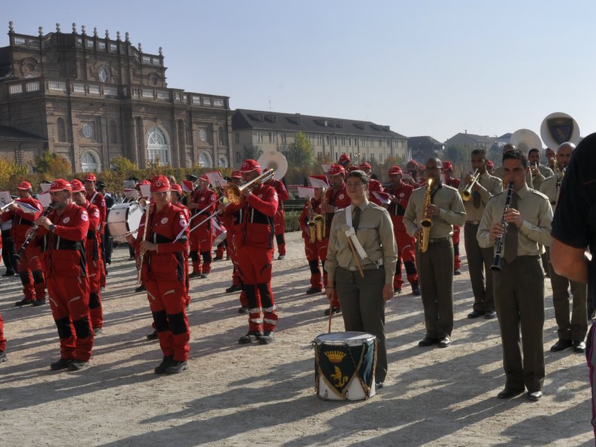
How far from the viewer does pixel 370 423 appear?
692 cm

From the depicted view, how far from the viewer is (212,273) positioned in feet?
64.0

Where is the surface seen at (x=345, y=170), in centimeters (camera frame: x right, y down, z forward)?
(77, -84, 1308)

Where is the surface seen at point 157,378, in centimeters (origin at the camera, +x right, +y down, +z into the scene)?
(-157, 176, 931)

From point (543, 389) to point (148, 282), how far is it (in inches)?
186

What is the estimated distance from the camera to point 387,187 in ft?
56.3

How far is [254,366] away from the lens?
956 cm

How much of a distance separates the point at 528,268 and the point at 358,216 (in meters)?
1.81

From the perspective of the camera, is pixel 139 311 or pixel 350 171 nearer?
pixel 350 171

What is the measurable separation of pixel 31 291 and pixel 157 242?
746cm

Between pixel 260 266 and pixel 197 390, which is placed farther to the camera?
pixel 260 266

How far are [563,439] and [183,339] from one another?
4.90 m

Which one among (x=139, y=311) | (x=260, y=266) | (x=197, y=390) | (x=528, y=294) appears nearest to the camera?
(x=528, y=294)

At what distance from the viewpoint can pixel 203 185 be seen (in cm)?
1817

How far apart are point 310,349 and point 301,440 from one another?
3828 mm

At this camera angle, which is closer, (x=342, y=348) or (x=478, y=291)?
(x=342, y=348)

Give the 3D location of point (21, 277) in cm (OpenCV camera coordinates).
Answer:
(-522, 105, 1608)

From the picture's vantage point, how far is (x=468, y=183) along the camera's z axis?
488 inches

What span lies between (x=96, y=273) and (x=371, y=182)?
4596mm

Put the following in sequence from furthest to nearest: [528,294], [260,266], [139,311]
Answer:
[139,311] > [260,266] > [528,294]

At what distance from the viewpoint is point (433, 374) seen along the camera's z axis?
28.1 ft

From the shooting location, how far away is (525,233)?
7.21 metres

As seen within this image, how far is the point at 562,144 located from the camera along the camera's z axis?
11901 mm
